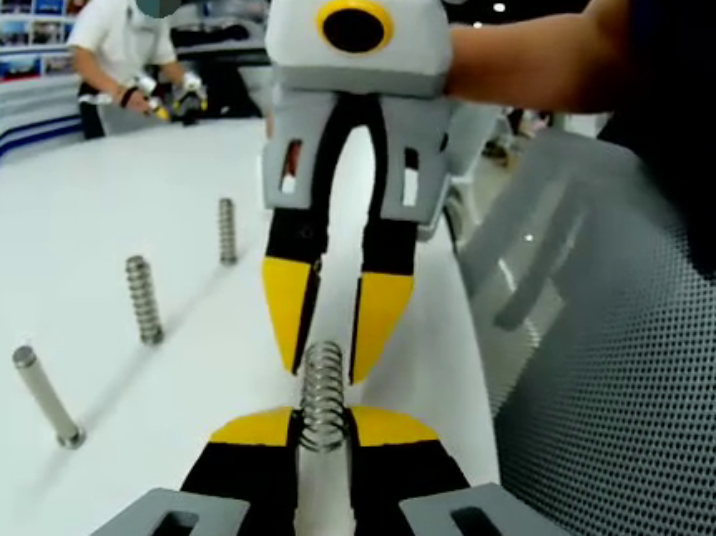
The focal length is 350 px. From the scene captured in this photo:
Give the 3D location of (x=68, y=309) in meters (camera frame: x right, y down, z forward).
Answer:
(-0.216, 0.037, 0.199)

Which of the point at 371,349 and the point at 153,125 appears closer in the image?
the point at 371,349

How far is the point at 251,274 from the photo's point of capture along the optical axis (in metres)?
0.286

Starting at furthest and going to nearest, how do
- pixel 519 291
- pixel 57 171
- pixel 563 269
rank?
pixel 57 171, pixel 519 291, pixel 563 269

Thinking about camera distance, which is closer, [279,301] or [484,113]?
[279,301]

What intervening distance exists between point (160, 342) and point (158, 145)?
87.5cm

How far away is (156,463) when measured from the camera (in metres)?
0.125

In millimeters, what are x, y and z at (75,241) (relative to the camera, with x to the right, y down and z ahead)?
(-304, -24, 292)

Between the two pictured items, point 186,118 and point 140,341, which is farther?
point 186,118

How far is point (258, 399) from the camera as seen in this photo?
174mm

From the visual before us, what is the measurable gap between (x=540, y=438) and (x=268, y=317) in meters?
0.193

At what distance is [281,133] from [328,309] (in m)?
0.142

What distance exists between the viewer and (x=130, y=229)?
0.335 meters

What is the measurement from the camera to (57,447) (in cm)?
10.9

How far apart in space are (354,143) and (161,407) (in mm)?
927

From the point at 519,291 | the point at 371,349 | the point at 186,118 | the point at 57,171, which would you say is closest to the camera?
the point at 371,349

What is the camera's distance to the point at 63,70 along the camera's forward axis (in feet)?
4.909

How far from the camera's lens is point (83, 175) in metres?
0.529

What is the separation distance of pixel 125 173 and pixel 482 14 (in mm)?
5647

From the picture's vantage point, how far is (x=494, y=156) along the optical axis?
15.853ft

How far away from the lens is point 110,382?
15.8 centimetres

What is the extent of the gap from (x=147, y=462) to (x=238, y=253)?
221 mm

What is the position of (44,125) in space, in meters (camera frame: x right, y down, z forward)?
(-2.068, -0.929, 1.498)
